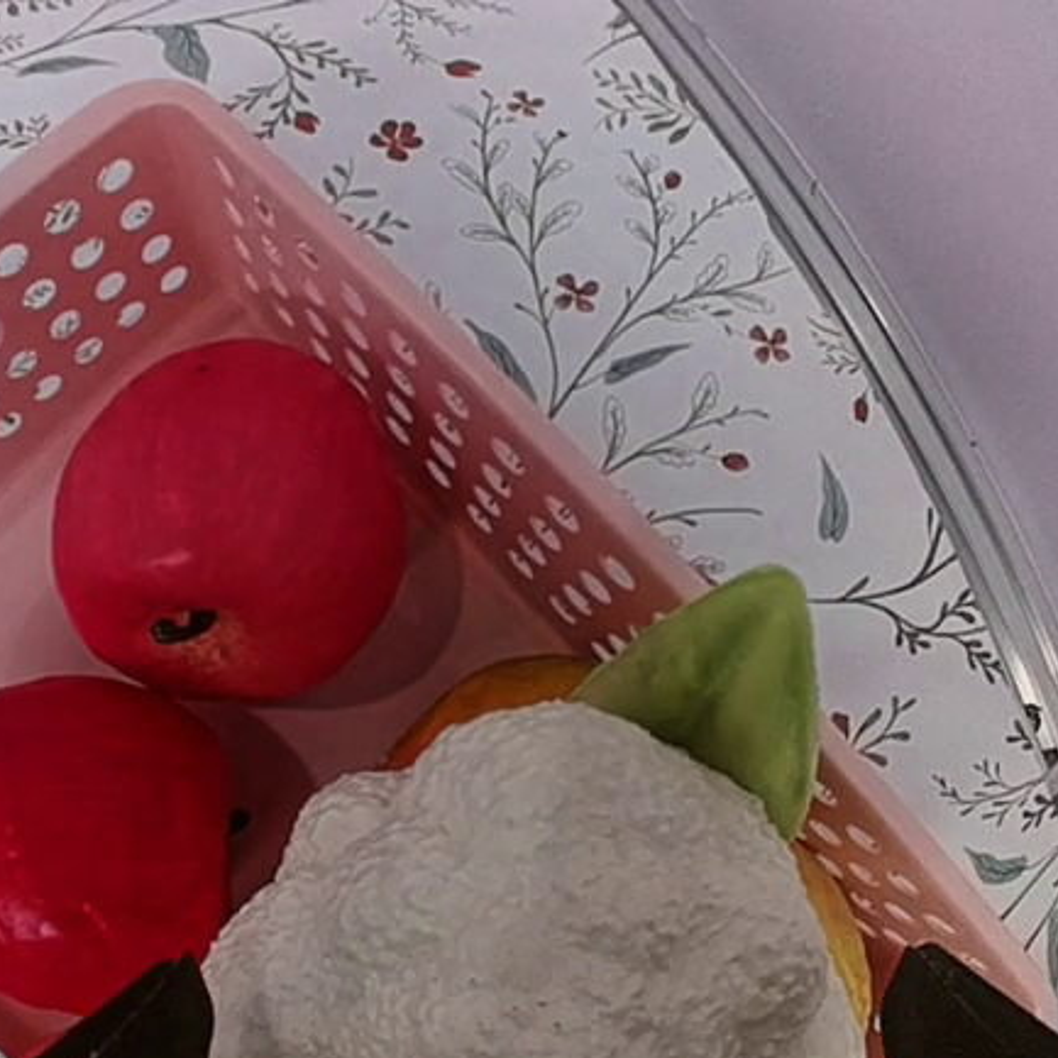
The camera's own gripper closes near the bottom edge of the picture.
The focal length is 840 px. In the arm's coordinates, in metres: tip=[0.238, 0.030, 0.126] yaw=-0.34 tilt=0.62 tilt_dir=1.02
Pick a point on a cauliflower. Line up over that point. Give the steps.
Cauliflower: pixel (533, 956)
Where the gripper would land: (546, 1008)
Gap right in the picture: about -0.001 m
Gap up in the picture: about 0.007 m
Picture right, in the arm's axes = (cos(yaw), sin(yaw)) = (cos(-0.34), sin(-0.34)) = (0.943, -0.333)
Picture up, in the arm's axes = (-sin(yaw), cos(yaw)) = (0.333, 0.943)
Move = gap right * picture right + gap up * picture up = -0.001 * (0.943, -0.333) + 0.007 * (0.333, 0.943) = (0.001, 0.007) m
Goal = tip + move = (0.238, 0.030) + (0.001, 0.007) = (0.239, 0.037) m
Length of the move = sqrt(0.001^2 + 0.007^2) = 0.007 m
Lined up to begin with (within 0.02 m)? 0.007 < 0.02, so yes
